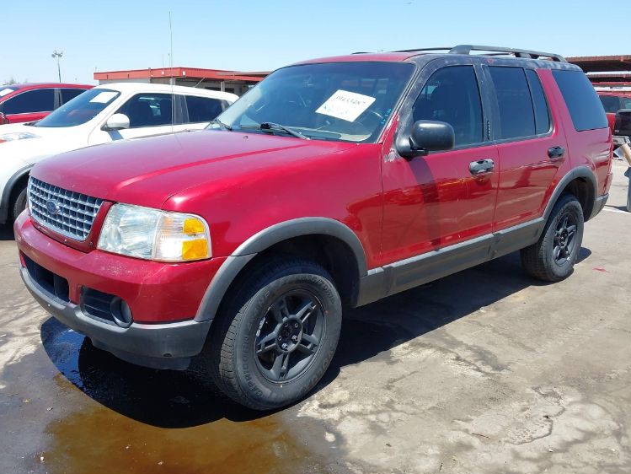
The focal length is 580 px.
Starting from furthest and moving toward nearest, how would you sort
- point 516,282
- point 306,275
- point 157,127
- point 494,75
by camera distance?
point 157,127, point 516,282, point 494,75, point 306,275

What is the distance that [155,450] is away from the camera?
9.37ft

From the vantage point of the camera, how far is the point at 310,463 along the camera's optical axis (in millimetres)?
2782

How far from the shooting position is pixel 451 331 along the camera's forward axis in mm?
4361

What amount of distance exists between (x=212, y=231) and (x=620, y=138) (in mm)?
14622

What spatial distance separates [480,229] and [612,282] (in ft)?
7.28

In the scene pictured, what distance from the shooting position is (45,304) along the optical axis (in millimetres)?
3114

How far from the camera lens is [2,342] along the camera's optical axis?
13.0 ft

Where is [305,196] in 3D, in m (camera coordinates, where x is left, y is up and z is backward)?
(0.05, 0.22, -3.05)

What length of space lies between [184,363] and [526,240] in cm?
321

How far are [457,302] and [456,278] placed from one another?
2.28ft

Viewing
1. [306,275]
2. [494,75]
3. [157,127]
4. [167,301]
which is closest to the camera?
[167,301]

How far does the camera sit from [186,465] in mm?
2754

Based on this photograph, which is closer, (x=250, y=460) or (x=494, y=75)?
(x=250, y=460)

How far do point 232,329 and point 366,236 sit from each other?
38.8 inches

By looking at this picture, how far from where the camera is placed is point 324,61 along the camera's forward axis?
14.1ft

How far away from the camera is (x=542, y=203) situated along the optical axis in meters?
4.90

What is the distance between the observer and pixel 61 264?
2.91 m

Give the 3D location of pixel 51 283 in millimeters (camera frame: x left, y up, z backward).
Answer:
(1460, -259, -3173)

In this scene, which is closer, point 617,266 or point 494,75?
point 494,75

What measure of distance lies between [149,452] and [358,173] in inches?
72.0

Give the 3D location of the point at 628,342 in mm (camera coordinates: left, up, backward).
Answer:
(-2258, -763, -4256)

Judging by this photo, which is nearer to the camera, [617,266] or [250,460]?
[250,460]
